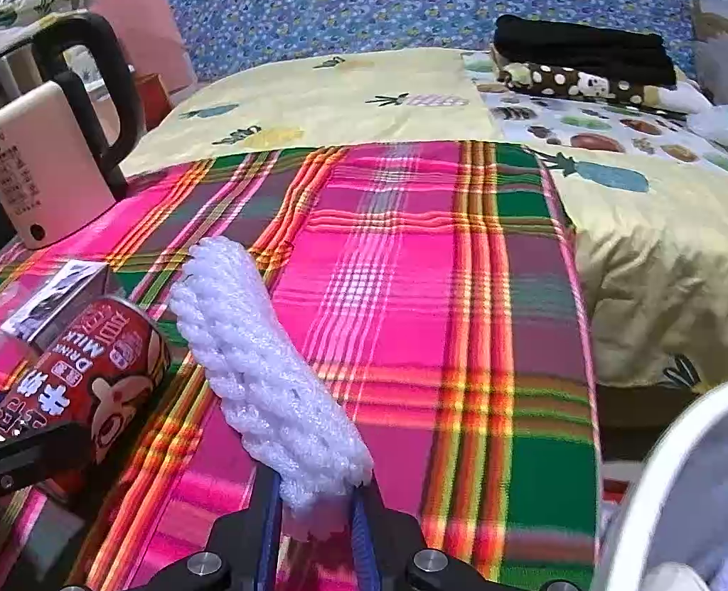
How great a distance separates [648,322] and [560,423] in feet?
1.205

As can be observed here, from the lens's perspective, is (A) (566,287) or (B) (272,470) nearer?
(B) (272,470)

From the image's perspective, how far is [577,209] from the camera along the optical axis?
0.431m

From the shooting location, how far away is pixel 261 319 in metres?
0.131

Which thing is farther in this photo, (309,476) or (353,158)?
(353,158)

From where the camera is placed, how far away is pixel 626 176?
19.37 inches

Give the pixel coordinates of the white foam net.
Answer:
(262,383)

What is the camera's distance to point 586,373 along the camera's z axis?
6.85 inches

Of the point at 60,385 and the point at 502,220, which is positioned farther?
the point at 502,220

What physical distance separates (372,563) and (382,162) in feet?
1.020

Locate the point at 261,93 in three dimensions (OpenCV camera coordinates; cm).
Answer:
(-24.0, -52.4, 101.2)

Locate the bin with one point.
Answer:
(674,468)

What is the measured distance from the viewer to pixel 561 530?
121mm

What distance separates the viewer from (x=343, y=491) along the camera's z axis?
99 mm

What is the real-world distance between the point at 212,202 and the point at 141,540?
281 mm

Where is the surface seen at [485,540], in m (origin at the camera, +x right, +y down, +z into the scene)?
(0.042, 0.077, 0.123)

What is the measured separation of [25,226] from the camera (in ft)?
1.158

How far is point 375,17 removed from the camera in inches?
44.19

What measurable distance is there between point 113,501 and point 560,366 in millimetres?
200
